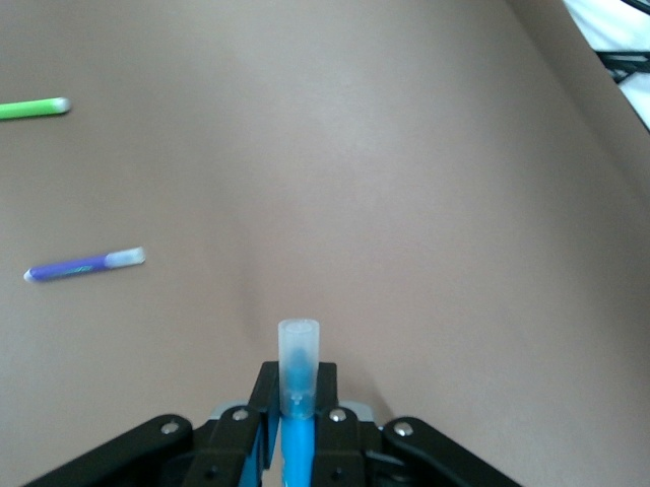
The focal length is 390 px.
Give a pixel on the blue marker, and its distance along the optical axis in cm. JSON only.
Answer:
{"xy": [298, 406], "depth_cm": 13.8}

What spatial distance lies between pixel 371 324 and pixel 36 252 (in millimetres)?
375

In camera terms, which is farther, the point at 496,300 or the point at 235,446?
the point at 496,300

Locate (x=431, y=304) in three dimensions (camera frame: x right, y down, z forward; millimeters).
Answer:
(97, 56, 367)

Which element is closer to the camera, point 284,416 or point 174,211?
point 284,416

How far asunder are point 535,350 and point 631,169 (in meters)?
0.186

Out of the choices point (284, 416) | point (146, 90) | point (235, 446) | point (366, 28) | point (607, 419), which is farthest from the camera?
point (146, 90)

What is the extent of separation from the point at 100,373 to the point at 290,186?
0.280 metres

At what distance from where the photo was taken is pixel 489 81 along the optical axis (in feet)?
1.243

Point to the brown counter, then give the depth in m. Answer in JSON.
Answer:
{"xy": [407, 202], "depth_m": 0.379}

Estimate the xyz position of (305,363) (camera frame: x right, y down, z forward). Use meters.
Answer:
(-0.008, 0.042, 0.138)

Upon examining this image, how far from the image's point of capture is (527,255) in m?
0.360

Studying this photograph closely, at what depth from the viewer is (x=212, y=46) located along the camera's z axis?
0.424 metres

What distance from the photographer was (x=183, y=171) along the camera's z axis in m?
0.415

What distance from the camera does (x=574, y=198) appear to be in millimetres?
358

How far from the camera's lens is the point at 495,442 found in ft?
1.143

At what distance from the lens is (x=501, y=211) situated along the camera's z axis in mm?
366

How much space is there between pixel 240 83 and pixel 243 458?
397 millimetres

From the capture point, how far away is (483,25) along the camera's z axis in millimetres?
384
